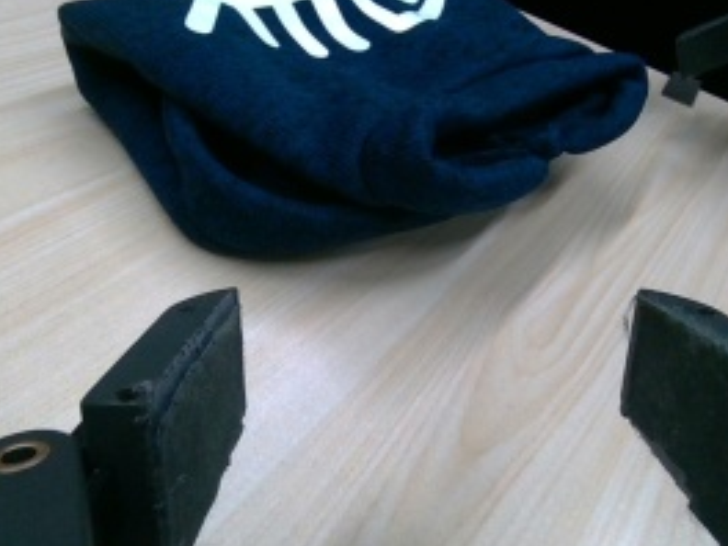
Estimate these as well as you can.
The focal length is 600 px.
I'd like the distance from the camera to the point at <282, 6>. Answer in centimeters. Around 24.7 centimeters.
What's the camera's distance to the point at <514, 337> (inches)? Around 7.9 inches.
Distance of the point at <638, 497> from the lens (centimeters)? Around 16.4 centimeters.
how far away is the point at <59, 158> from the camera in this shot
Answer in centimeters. Around 22.4 centimeters.
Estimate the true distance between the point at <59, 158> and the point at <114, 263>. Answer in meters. Around 0.060 meters.
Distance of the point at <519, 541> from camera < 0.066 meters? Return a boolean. False
